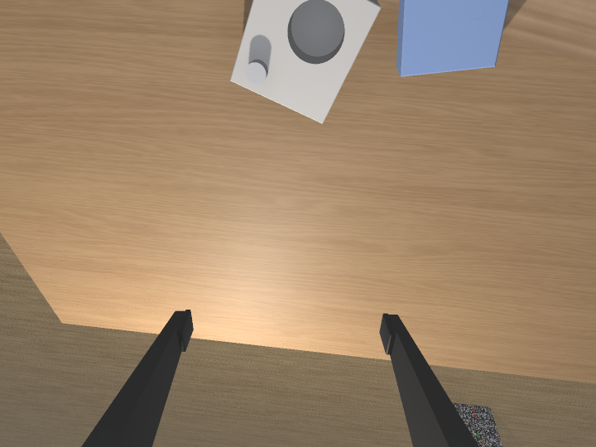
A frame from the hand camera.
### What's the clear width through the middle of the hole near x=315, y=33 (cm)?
3.2

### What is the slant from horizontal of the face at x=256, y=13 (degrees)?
0

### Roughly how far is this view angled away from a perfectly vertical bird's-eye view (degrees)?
39

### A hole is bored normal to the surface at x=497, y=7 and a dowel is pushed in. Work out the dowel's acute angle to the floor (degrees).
90

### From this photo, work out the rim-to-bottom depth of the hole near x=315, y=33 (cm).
1.8

